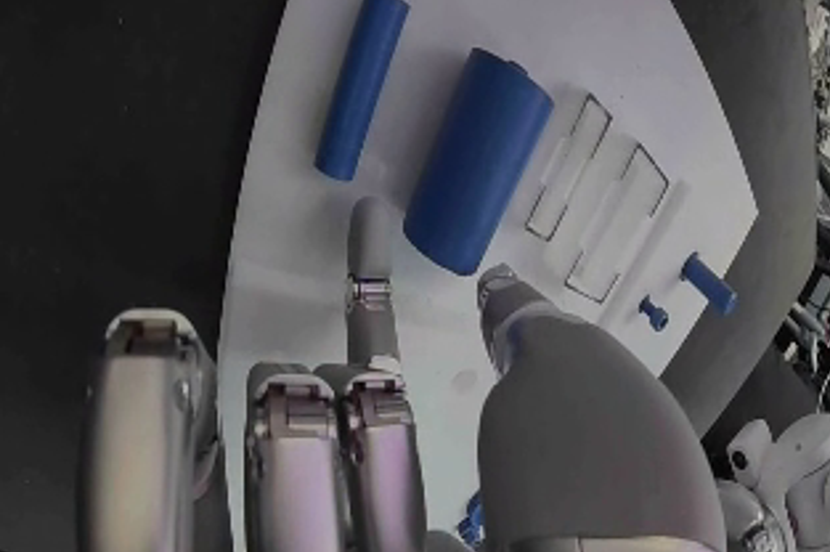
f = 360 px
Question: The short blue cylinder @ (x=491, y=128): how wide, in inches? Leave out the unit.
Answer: 1.1

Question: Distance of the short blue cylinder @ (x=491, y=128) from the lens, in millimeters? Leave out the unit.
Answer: 104

